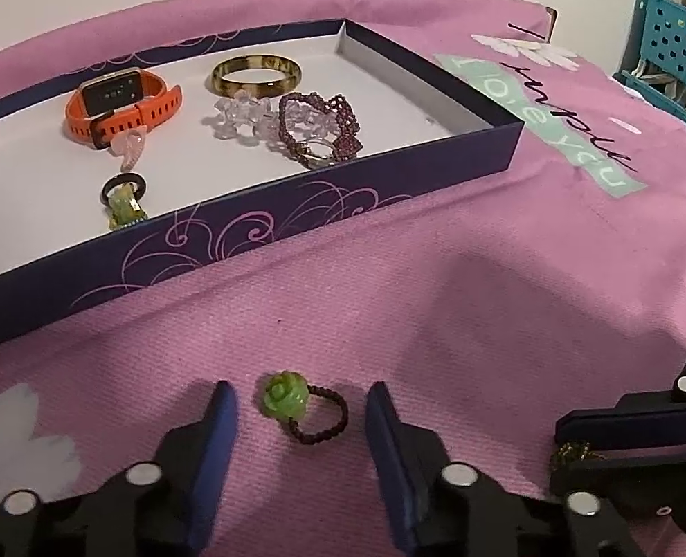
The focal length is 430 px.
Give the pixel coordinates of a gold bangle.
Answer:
(255, 75)

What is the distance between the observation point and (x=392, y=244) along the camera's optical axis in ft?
0.580

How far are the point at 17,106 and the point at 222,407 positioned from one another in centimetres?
25.9

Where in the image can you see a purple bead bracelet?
(319,129)

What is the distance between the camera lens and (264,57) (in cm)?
28.0

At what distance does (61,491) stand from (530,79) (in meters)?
0.404

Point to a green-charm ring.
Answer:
(124, 198)

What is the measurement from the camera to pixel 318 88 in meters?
0.268

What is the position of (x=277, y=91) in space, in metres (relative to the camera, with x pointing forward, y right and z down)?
(0.250, -0.040, -0.119)

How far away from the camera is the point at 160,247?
0.138m

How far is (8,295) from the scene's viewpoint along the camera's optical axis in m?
0.113

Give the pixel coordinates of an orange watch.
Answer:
(120, 108)

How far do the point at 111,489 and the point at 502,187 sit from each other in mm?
217

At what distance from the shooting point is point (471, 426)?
0.419 feet

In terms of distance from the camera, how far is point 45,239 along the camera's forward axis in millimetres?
158

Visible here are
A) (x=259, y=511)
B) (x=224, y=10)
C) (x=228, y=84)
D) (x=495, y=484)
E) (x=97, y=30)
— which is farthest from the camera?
(x=224, y=10)

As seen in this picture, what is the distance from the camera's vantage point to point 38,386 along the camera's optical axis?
0.116 meters

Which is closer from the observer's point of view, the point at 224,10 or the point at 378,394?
the point at 378,394

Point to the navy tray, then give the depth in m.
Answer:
(228, 250), 0.159 m

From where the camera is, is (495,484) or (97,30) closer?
(495,484)

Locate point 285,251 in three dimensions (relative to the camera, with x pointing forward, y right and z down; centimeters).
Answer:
(16.8, -2.3, -1.1)

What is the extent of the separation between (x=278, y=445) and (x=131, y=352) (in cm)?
6.0

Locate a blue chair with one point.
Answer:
[678, 49]
